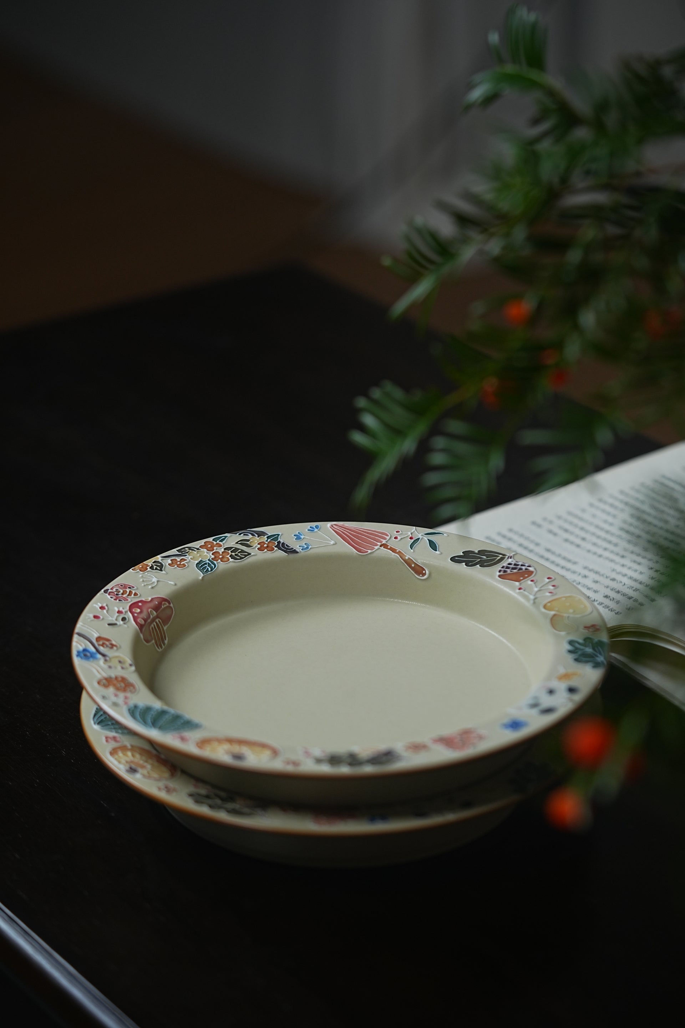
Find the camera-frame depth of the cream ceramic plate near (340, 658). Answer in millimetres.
696 mm.
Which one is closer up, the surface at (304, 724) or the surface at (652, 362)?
The surface at (652, 362).
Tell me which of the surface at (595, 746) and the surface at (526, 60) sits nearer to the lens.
The surface at (595, 746).
